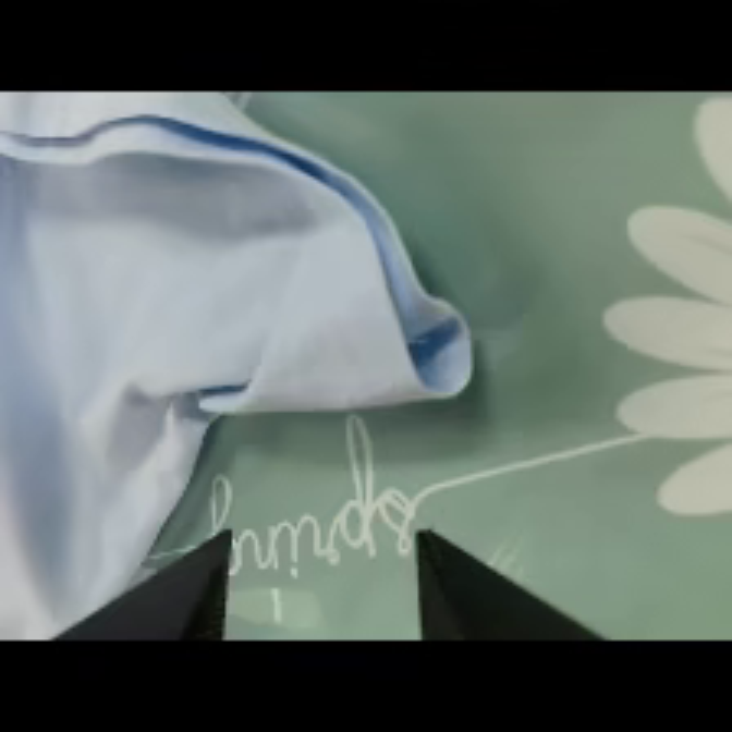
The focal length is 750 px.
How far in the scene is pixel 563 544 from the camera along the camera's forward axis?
20.2 centimetres

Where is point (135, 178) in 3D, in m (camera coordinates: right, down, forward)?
(-0.060, -0.075, 0.245)

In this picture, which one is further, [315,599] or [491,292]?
[315,599]

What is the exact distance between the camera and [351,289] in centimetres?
19.9

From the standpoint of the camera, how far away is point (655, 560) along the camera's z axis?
0.189m

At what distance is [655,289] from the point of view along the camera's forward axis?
0.166 metres

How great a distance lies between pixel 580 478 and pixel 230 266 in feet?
0.397

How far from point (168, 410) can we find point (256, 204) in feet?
0.291

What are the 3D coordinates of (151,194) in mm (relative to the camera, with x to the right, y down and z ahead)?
(-54, -69, 243)

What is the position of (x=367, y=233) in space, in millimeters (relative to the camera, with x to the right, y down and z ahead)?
(13, -45, 194)

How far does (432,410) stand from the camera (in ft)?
0.691

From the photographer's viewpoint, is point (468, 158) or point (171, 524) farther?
point (171, 524)

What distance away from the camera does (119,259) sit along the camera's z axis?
0.866 ft

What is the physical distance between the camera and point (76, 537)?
0.332m

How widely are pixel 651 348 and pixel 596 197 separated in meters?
0.036

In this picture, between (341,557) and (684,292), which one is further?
(341,557)

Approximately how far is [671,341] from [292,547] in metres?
0.145

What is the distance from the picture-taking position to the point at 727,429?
168 mm

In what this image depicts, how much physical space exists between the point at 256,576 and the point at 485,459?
0.113 m

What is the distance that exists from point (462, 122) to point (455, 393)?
67 millimetres

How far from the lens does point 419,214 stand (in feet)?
0.640
